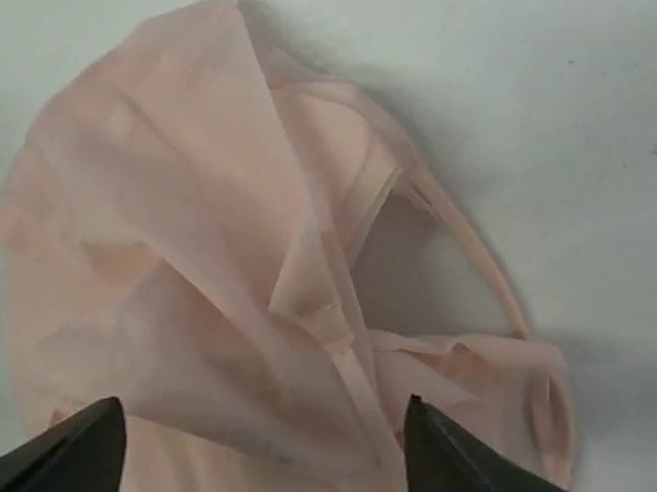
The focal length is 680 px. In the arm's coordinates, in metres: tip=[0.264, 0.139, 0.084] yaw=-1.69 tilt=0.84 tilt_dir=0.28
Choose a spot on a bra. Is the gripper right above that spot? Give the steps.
Bra: at (238, 321)
Going straight down, the gripper lands at: (316, 391)
Gap right in the picture ≈ -0.016 m
Gap up in the picture ≈ 0.019 m
Picture right, in the arm's axes = (cos(yaw), sin(yaw)) = (cos(-1.69), sin(-1.69)) = (-0.119, -0.993)
Picture up, in the arm's axes = (-sin(yaw), cos(yaw)) = (0.993, -0.119)
Move = gap right × picture right + gap up × picture up = -0.016 × (-0.119, -0.993) + 0.019 × (0.993, -0.119) = (0.021, 0.014) m
Target = tip + move = (0.264, 0.139) + (0.021, 0.014) = (0.285, 0.153) m
Length of the move = √(0.021² + 0.014²) = 0.025 m
Lined up (within 0.02 m)? 0.025 ≥ 0.02, so no
